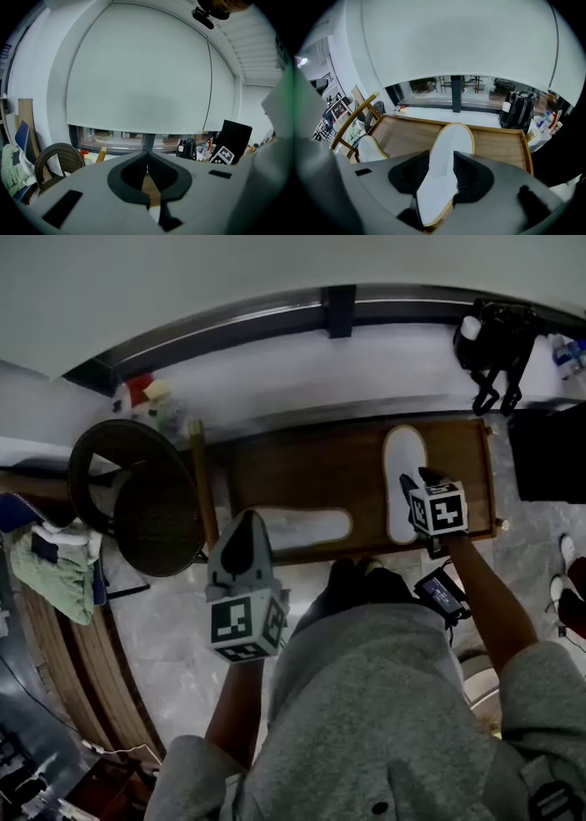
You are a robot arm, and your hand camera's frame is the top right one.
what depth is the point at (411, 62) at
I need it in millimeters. 436 millimeters
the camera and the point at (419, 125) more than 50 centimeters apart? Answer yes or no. no
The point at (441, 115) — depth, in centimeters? 72.7 centimeters
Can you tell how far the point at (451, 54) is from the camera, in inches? 13.4 inches
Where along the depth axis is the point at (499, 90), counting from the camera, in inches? 25.1 inches
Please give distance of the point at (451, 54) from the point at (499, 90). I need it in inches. 27.2 inches
